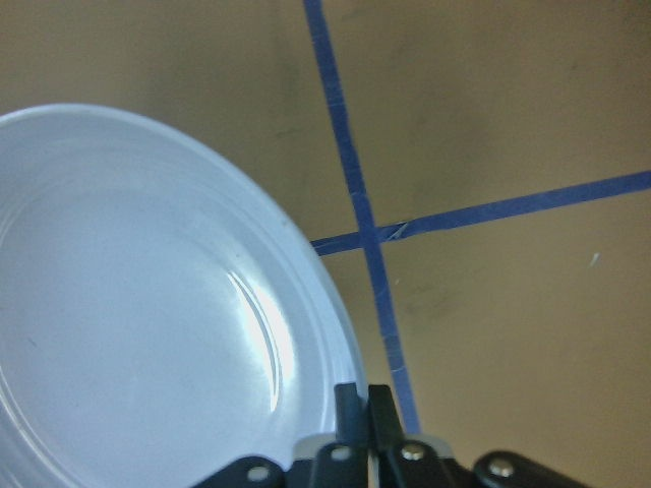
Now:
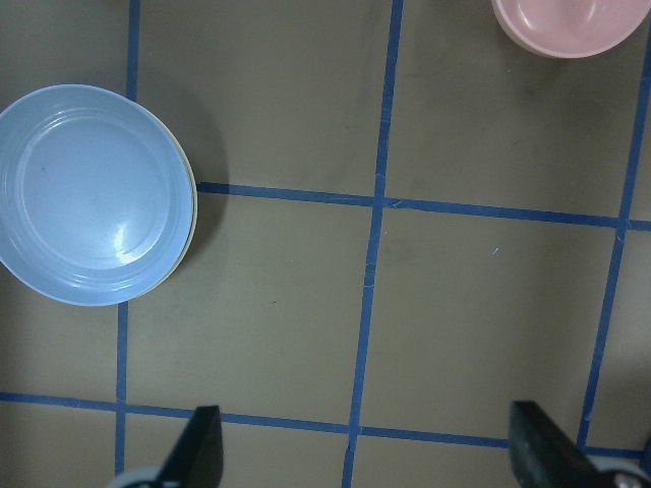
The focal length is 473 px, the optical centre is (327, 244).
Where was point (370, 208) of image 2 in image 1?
[361, 251]
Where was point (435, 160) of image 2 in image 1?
[441, 139]
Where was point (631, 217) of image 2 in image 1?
out of view
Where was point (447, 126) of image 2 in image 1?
[442, 76]
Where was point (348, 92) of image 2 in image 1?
[260, 79]
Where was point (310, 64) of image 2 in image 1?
[187, 57]
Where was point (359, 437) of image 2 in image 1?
out of view
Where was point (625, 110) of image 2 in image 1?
out of view
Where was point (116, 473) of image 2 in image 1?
out of view
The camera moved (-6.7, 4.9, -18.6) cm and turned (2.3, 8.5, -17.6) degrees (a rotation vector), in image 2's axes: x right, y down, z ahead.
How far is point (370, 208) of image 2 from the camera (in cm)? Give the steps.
Match in image 1: (361, 251)
Lens distortion: small
Without the rotation = (361, 251) rotated by (-2.3, -8.5, 17.6) degrees = (285, 269)
Parallax in x = 285 - 370 = -85 px
Pixels from centre = 285 - 327 = -42 px
Depth = (focal length * move right - pixels from centre * move ahead) / parallax = (473 * (-6.7) - (-42) * (-18.6)) / (-85) = (-3169.1 - 781.2) / (-85) = -3950.3 / (-85) = 46.5 cm
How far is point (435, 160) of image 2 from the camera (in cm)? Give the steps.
Match in image 1: (441, 139)
Lens distortion: small
Without the rotation = (441, 139) rotated by (-2.3, -8.5, 17.6) degrees = (392, 189)
Parallax in x = 392 - 435 = -43 px
Pixels from centre = 392 - 327 = 65 px
Depth = (focal length * move right - pixels from centre * move ahead) / parallax = (473 * (-6.7) - 65 * (-18.6)) / (-43) = (-3169.1 - (-1209)) / (-43) = -1960.1 / (-43) = 45.6 cm
